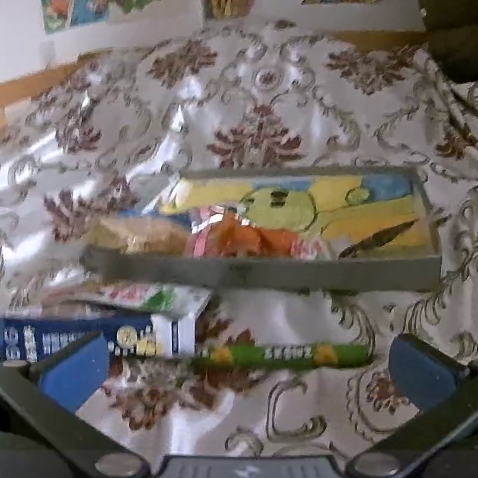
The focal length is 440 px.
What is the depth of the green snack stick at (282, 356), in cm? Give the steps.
Physical size ~ 14.3 cm
Edges: (194, 358), (372, 354)
Size in pixels = sqrt((372 - 194)**2 + (358 - 354)**2) = 178 px
Depth = focal length * physical size / size in pixels = 440 * 14.3 / 178 = 35.3 cm
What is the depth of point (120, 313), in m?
0.357
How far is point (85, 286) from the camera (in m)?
0.411
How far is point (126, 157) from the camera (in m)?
0.741
